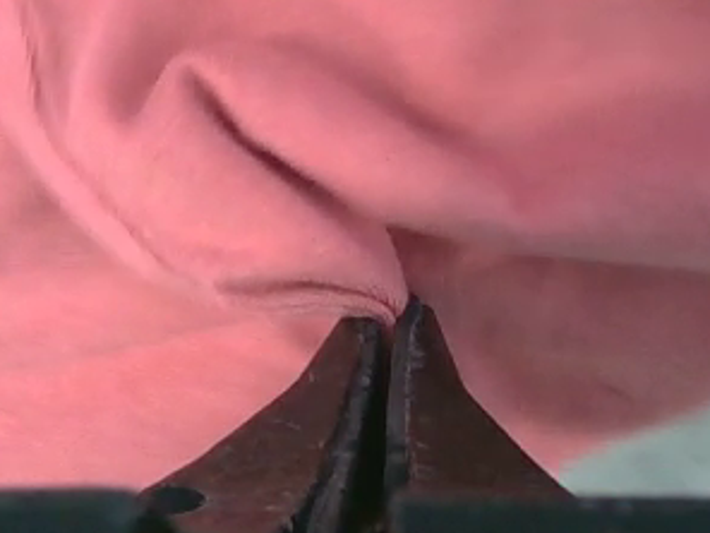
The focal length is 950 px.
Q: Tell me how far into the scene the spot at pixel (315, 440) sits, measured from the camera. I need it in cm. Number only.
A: 9.3
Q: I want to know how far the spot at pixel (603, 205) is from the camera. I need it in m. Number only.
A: 0.156
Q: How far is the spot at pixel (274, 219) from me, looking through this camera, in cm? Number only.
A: 16.0
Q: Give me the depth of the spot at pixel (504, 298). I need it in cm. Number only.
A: 17.0
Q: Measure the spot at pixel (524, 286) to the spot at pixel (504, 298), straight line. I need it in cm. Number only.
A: 0.4
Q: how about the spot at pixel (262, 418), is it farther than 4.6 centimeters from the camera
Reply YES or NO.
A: YES.
